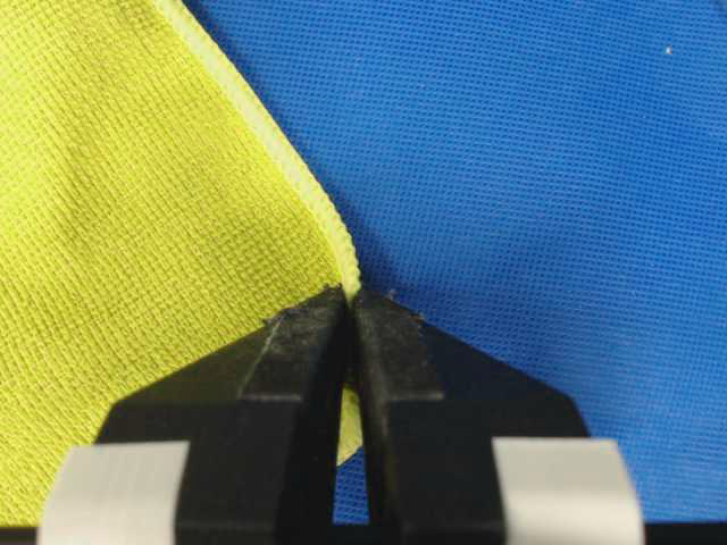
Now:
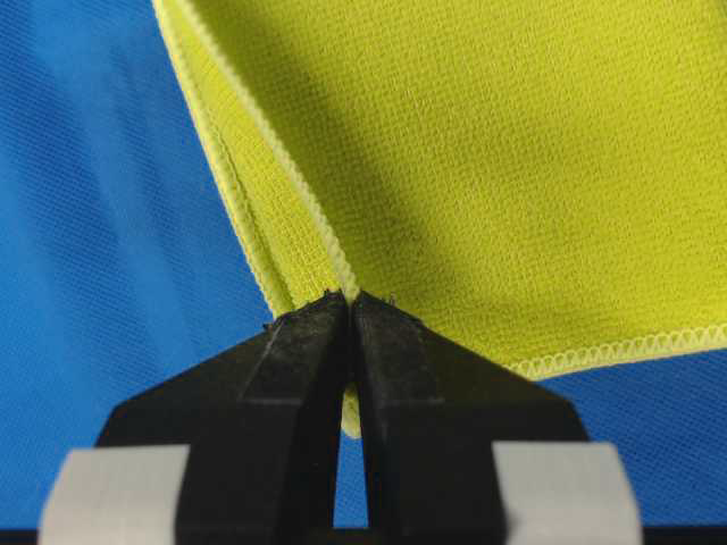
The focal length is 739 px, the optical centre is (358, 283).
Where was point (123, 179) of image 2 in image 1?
out of view
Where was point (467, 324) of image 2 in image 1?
out of view
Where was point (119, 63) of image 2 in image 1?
out of view
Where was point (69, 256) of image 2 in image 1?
out of view
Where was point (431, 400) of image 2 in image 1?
on the gripper
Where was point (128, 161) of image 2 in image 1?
out of view
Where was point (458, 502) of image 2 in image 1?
on the gripper
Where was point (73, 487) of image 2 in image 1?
on the gripper
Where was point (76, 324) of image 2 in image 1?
out of view
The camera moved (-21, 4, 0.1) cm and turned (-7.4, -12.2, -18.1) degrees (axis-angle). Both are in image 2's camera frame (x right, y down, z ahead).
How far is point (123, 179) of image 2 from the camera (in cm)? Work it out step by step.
In image 1: out of view, so can't triangulate
Depth ≈ 20.2 cm
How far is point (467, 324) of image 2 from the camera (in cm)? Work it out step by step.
In image 1: out of view, so can't triangulate
Depth ≈ 18.2 cm
